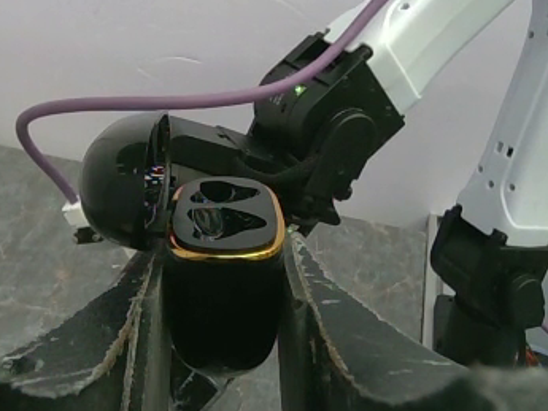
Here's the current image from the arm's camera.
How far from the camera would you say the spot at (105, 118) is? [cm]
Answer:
90.7 centimeters
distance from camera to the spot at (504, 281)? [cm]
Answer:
49.0 centimeters
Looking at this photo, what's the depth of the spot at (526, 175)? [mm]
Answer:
461 millimeters
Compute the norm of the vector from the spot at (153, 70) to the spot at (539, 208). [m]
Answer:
0.570 meters
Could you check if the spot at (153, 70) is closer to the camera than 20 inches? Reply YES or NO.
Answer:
NO
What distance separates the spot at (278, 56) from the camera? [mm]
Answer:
815 millimeters
